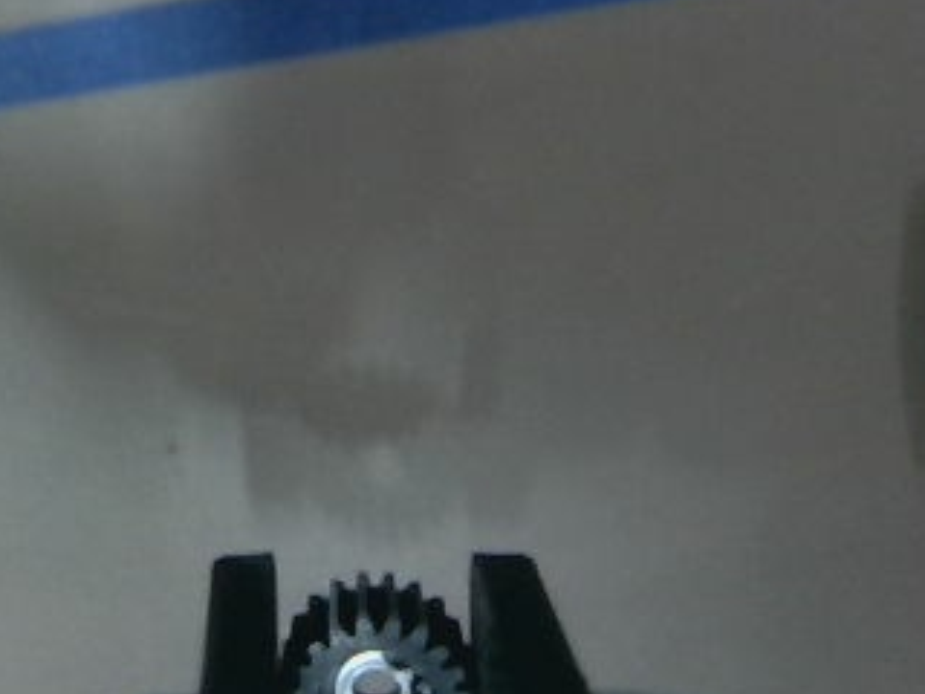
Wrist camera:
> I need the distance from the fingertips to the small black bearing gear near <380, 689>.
7 mm.
